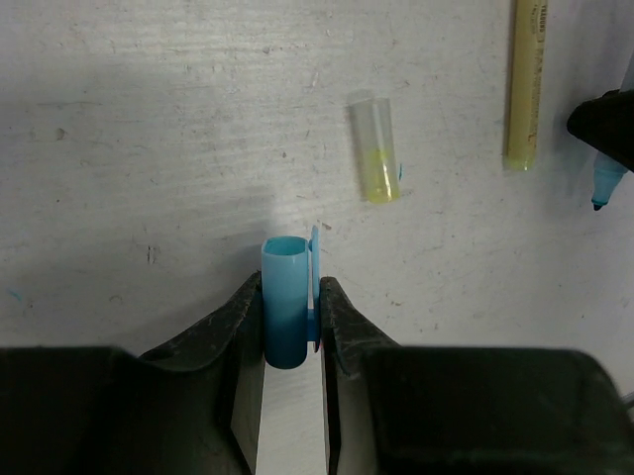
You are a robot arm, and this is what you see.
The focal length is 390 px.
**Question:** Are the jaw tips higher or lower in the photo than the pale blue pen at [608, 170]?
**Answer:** Lower.

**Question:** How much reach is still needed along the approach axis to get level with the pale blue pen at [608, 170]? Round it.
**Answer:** Roughly 6 centimetres.

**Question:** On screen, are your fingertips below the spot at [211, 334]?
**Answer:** No.

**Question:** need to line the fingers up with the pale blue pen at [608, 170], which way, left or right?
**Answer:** Right.

